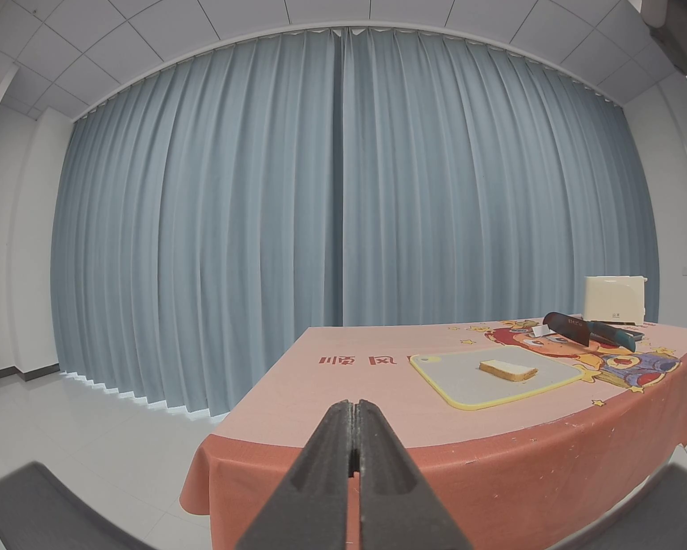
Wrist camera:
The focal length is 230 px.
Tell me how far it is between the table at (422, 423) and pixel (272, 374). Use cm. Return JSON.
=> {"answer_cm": 24}
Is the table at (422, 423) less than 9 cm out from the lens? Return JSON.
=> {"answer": false}
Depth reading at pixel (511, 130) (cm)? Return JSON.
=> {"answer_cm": 123}
